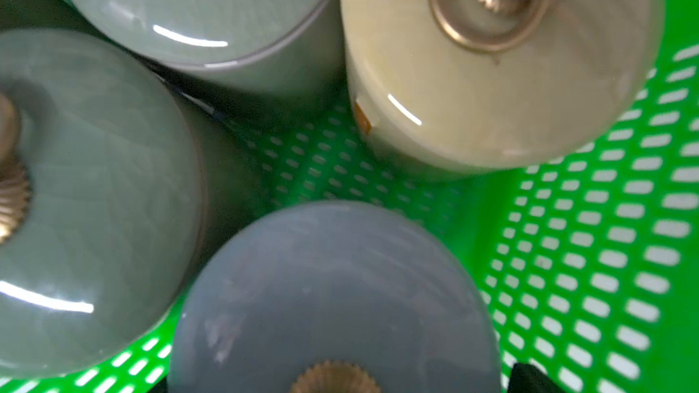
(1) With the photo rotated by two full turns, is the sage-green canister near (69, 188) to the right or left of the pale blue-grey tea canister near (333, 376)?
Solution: left
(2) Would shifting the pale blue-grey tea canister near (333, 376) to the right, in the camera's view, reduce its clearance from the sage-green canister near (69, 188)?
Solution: no
